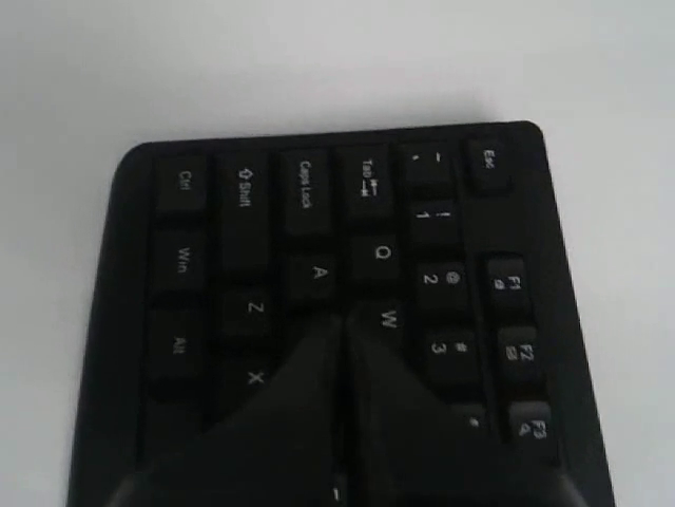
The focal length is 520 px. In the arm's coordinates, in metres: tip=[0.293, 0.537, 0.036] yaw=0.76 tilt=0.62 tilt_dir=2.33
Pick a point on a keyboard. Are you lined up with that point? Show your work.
Keyboard: pixel (418, 235)
Where the gripper would land if lowered vertically: (339, 377)
Offset right in the image ≈ 0.023 m
Offset up in the image ≈ 0.040 m
Image right, in the arm's axes = (cos(yaw), sin(yaw)) = (cos(0.76), sin(0.76)) = (0.725, 0.689)
Image up, in the arm's axes = (-sin(yaw), cos(yaw)) = (-0.689, 0.725)
Move = offset right · image right + offset up · image up = 0.023 · (0.725, 0.689) + 0.040 · (-0.689, 0.725) = (-0.011, 0.045) m
New position = tip + move = (0.293, 0.537) + (-0.011, 0.045) = (0.282, 0.582) m
Distance to move = √((-0.011)² + 0.045²) = 0.046 m
Lined up (within 0.02 m)? 0.046 ≥ 0.02, so no
